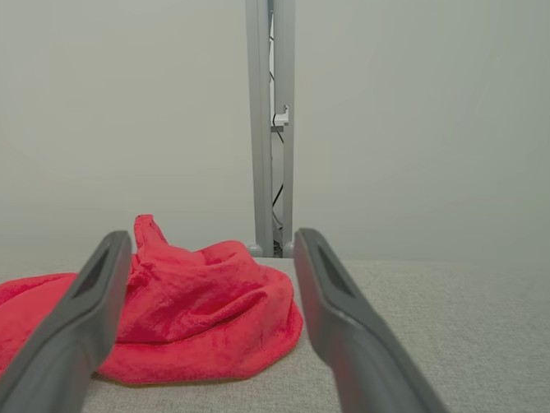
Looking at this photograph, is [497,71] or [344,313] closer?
[344,313]

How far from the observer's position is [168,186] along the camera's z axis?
74.4cm

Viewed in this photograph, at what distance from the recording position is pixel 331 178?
75.2 centimetres

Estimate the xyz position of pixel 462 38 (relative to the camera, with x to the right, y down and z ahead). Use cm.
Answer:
(28.3, -25.8, 65.4)

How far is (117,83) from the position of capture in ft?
2.191

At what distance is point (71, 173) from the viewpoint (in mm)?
727

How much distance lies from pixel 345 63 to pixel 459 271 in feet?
1.198

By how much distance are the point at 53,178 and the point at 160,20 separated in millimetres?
364

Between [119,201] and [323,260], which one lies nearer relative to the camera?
[323,260]

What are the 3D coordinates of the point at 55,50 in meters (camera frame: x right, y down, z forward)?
(-0.381, -0.271, 0.640)

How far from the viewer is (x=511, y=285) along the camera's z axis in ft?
1.494

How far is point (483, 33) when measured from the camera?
65.0 centimetres

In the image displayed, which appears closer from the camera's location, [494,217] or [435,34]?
[435,34]

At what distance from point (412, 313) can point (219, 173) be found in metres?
0.437

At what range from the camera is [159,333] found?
0.299m

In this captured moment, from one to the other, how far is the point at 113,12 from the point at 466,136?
0.618 meters

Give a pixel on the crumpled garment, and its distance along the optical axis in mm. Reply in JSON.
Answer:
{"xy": [191, 313], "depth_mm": 312}

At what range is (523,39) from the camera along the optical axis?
65.1 centimetres
